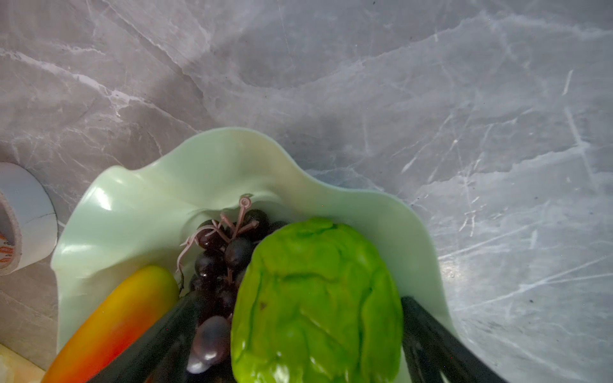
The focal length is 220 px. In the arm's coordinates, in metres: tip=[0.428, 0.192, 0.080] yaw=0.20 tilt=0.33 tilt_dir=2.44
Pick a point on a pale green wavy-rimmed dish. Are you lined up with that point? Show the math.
Pale green wavy-rimmed dish: at (139, 210)
Where the gripper would land: (296, 308)
Gap right in the image ≈ -0.090 m
Gap up in the image ≈ 0.031 m
Image right, in the arm's axes = (cos(yaw), sin(yaw)) = (cos(0.20), sin(0.20)) = (0.980, 0.199)
Image up, in the arm's axes = (-sin(yaw), cos(yaw)) = (-0.199, 0.980)
Move = gap right · image right + gap up · image up = -0.090 · (0.980, 0.199) + 0.031 · (-0.199, 0.980) = (-0.094, 0.012) m
Target = tip + move = (0.428, 0.192) + (-0.094, 0.012) = (0.334, 0.204) m
Distance to move = √((-0.094)² + 0.012²) = 0.095 m
Lined up (within 0.02 m)? 0.095 ≥ 0.02, so no
